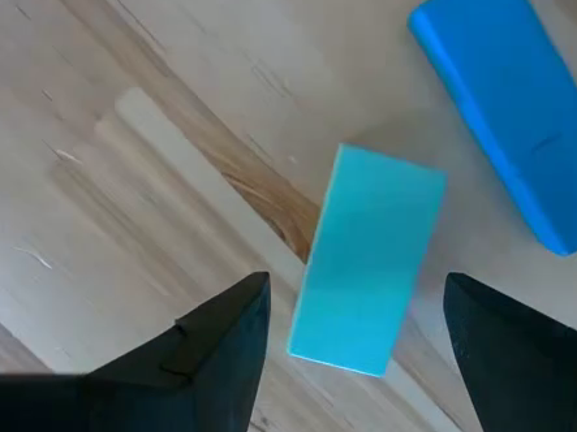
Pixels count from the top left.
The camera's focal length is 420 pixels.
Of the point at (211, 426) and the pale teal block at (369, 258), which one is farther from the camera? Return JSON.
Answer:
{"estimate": "pale teal block at (369, 258)"}
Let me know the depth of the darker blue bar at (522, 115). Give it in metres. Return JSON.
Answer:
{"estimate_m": 0.099}
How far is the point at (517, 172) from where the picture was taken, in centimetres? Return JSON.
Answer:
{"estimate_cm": 10.2}
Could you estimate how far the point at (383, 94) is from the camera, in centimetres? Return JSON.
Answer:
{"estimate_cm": 11.4}
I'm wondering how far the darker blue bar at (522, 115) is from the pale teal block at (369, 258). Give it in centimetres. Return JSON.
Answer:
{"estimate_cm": 5.2}
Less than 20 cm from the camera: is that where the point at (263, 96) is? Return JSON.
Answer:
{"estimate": true}
